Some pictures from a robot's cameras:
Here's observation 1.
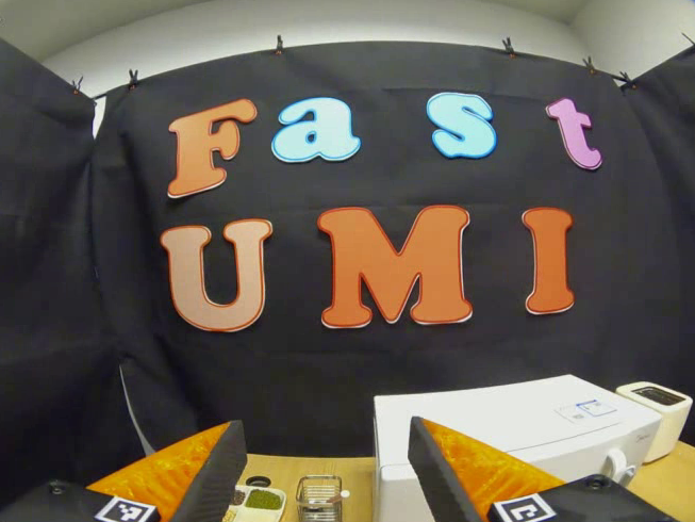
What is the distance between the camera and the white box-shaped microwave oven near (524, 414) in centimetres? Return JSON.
{"value_cm": 42.3}
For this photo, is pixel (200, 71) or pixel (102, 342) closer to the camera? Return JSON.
{"value": "pixel (102, 342)"}
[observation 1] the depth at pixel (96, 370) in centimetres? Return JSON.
{"value_cm": 70.0}
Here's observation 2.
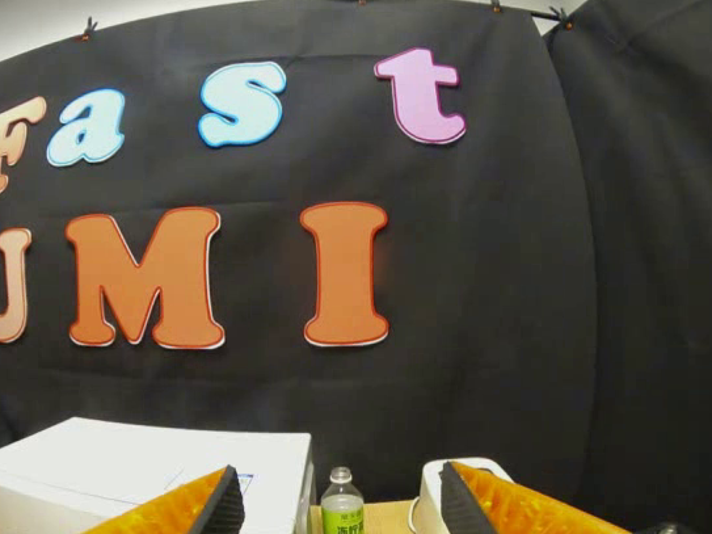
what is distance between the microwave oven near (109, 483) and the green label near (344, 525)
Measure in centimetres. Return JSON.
{"value_cm": 32.9}
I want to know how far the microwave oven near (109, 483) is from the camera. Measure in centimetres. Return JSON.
{"value_cm": 35.3}
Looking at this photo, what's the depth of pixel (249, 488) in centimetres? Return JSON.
{"value_cm": 38.6}
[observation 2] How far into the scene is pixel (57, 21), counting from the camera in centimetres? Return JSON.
{"value_cm": 81.4}
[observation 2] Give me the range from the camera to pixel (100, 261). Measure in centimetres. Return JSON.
{"value_cm": 77.4}
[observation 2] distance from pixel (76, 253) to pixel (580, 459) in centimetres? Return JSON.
{"value_cm": 125.4}
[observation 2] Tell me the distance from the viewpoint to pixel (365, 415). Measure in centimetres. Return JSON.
{"value_cm": 78.4}
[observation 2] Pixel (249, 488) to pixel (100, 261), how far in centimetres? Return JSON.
{"value_cm": 64.6}
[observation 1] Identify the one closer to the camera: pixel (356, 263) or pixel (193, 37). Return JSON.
{"value": "pixel (356, 263)"}
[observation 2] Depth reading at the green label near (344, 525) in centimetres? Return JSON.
{"value_cm": 49.2}
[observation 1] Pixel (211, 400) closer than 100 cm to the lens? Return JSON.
{"value": true}
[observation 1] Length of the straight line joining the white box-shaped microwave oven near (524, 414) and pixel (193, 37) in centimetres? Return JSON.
{"value_cm": 170.6}
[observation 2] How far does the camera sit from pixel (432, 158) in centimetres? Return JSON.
{"value_cm": 85.1}
